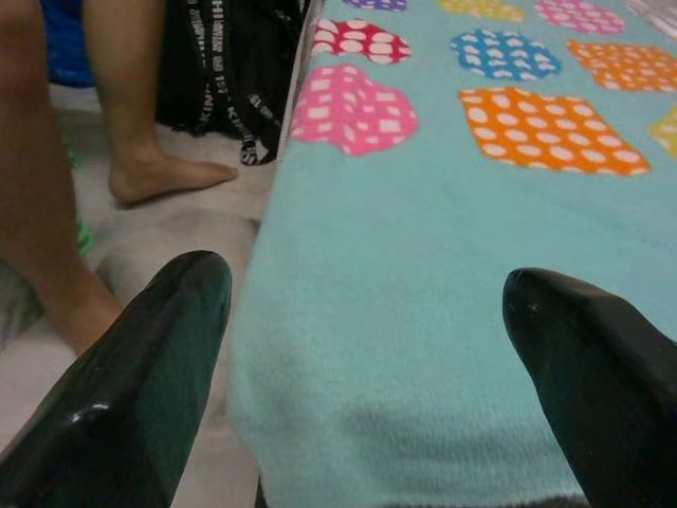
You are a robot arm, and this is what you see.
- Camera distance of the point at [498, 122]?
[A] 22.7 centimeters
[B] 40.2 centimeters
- B
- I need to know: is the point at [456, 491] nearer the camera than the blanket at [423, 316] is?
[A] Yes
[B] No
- A
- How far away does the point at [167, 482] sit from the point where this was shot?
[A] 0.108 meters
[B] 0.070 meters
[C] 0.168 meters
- B
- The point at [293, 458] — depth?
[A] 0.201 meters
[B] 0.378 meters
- A
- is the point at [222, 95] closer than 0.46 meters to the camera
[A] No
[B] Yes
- A
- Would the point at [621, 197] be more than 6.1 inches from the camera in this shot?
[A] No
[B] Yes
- B
